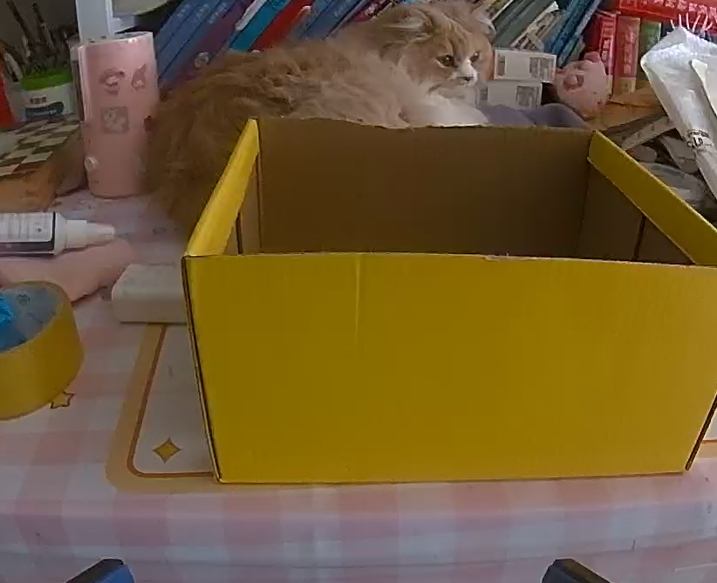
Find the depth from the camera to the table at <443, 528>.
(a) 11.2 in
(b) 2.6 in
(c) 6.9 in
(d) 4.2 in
(a)
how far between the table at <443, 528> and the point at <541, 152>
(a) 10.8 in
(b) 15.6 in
(a)
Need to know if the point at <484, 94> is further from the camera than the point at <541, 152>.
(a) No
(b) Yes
(b)
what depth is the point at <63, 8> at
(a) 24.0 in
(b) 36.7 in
(b)
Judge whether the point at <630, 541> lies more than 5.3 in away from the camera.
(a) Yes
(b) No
(a)
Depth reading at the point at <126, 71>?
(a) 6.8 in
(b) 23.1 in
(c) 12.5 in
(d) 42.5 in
(b)
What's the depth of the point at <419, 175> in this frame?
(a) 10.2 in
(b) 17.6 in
(b)
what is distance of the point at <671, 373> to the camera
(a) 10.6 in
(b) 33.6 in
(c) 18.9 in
(a)
